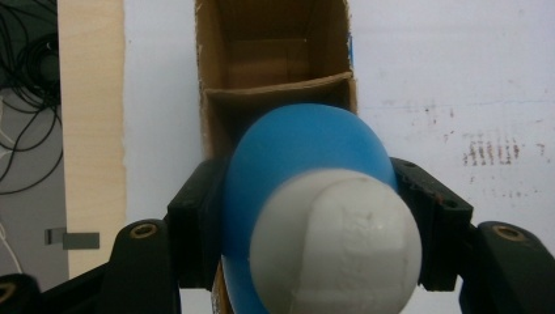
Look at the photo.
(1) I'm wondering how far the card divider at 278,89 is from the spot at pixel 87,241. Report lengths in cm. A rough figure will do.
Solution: 33 cm.
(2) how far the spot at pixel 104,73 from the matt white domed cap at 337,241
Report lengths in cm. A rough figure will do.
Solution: 40 cm.
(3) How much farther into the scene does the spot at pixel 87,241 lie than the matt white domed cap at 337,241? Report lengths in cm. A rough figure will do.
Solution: 30 cm.
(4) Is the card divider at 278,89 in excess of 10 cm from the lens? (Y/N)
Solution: Y.
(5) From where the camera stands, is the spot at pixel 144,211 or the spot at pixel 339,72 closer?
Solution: The spot at pixel 339,72.
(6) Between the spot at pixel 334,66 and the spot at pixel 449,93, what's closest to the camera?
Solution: The spot at pixel 334,66.
